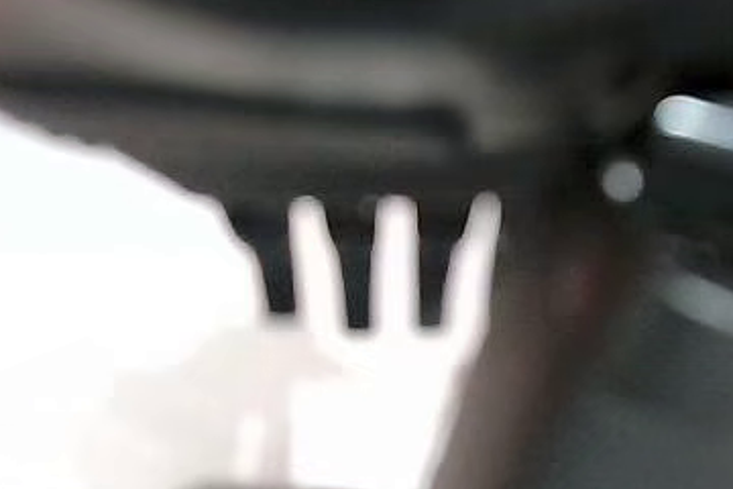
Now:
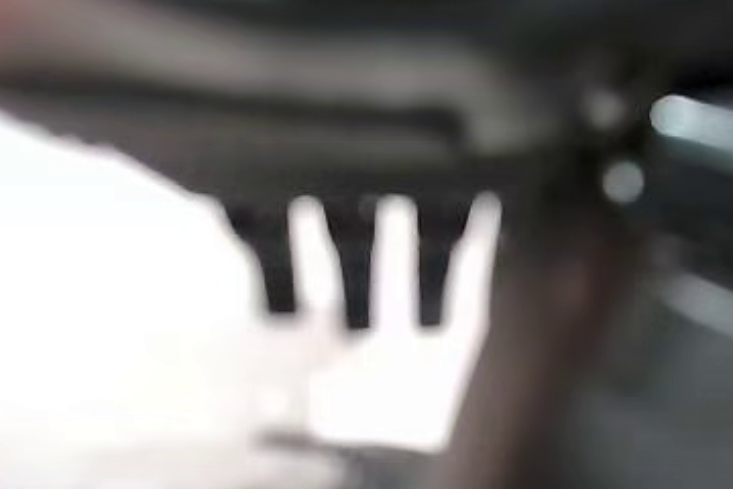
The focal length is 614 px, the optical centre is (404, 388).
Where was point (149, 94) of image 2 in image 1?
on the gripper
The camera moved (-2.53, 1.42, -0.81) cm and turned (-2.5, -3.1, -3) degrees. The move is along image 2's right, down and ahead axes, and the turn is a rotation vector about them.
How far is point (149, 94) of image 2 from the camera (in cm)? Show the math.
Same point in image 1: it moves with the camera, so can't triangulate
Depth ≈ 4.8 cm
